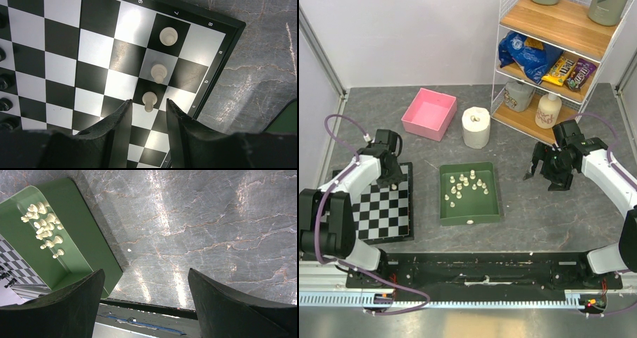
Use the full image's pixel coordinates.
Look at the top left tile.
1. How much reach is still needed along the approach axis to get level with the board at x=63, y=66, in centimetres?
approx. 3.2 centimetres
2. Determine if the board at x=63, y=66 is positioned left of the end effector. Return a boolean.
true
